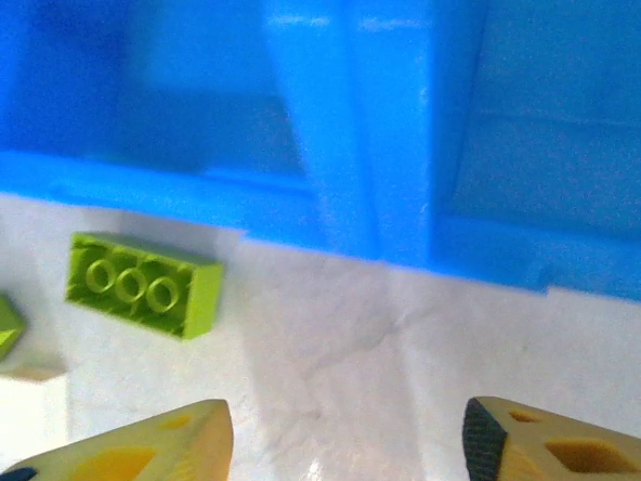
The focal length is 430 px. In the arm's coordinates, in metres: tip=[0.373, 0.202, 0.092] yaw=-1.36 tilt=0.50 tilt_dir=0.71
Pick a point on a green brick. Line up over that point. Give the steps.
Green brick: at (141, 284)
Where the gripper would land: (397, 345)
Gap right in the image ≈ -0.103 m
Gap up in the image ≈ 0.025 m
Image right, in the arm's axes = (cos(yaw), sin(yaw)) = (cos(-1.36), sin(-1.36)) = (0.209, -0.978)
Image up, in the arm's axes = (-sin(yaw), cos(yaw)) = (0.978, 0.209)
Move = gap right · image right + gap up · image up = -0.103 · (0.209, -0.978) + 0.025 · (0.978, 0.209) = (0.003, 0.106) m
New position = tip + move = (0.373, 0.202) + (0.003, 0.106) = (0.376, 0.308) m
Distance to move = √(0.003² + 0.106²) = 0.106 m
Lined up before the move (within 0.02 m)? 0.106 ≥ 0.02, so no
